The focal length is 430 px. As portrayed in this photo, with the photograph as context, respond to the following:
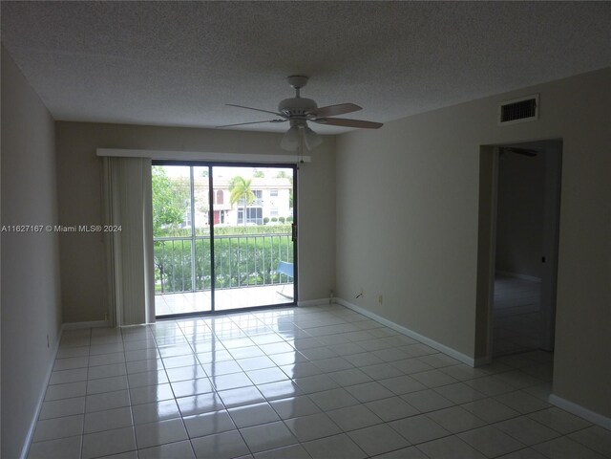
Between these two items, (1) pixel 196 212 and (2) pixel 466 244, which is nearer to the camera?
(2) pixel 466 244

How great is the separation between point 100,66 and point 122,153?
2276mm

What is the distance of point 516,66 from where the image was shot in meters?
2.80

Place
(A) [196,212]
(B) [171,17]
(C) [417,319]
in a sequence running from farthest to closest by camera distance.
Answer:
(A) [196,212]
(C) [417,319]
(B) [171,17]

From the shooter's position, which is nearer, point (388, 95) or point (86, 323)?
point (388, 95)

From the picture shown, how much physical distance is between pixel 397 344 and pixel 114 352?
9.41 feet

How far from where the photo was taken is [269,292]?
22.4 feet

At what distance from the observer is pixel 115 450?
102 inches

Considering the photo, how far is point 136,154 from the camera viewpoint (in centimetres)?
499

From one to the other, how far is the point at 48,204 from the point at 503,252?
25.3 feet

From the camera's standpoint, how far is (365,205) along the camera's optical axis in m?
5.45

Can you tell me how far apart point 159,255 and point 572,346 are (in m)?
5.07

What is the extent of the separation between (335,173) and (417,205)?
1832mm

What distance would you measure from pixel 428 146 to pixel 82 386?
3804 millimetres

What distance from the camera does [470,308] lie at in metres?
3.91

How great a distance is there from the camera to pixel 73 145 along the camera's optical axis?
4.85 m

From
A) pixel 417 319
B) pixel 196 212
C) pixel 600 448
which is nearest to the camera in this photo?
pixel 600 448

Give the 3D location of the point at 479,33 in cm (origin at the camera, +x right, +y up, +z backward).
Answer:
(91, 102, -223)

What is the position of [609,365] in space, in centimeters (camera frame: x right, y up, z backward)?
(200, -90, -282)

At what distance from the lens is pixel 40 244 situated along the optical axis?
348 centimetres

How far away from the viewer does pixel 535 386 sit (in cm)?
350

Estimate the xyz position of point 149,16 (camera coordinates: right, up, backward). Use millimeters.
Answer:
(-733, 997, -2012)

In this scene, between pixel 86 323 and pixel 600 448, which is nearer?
pixel 600 448
